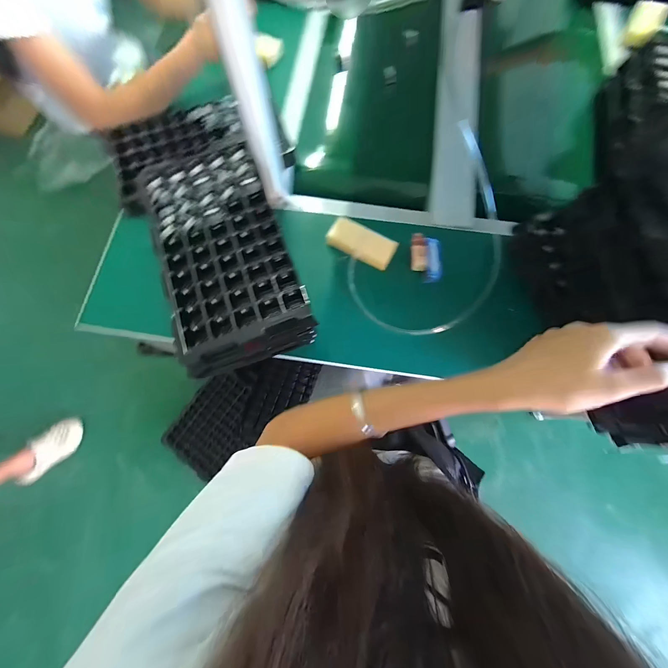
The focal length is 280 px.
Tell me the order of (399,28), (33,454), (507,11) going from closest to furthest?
(399,28)
(33,454)
(507,11)

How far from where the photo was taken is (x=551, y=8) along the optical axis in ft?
3.552

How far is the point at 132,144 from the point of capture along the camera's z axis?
58.7 cm

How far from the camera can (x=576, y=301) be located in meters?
0.425

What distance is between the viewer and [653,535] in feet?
4.077

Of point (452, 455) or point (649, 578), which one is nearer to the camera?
point (452, 455)

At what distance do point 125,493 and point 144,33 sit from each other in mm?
1522

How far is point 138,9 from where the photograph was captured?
73.4cm

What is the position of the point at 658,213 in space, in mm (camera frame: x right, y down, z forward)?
(349, -130, 305)

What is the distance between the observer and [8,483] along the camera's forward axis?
105.4 cm

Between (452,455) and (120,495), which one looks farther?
(120,495)

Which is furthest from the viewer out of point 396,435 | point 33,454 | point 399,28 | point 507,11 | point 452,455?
point 507,11

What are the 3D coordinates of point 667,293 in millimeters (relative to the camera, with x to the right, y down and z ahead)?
(364, -44, 309)

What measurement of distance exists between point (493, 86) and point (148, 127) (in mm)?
1660

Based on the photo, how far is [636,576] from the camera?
1.325m

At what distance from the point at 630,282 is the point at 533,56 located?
1.507m

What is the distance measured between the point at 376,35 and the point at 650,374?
3.058 feet

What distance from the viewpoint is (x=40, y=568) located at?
1031 millimetres

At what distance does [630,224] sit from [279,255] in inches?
17.88

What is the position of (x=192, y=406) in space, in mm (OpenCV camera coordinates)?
(-503, 256, 1004)

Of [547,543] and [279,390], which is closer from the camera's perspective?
[279,390]

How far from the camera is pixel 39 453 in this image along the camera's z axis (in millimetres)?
1056

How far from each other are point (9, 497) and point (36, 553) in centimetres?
23.2
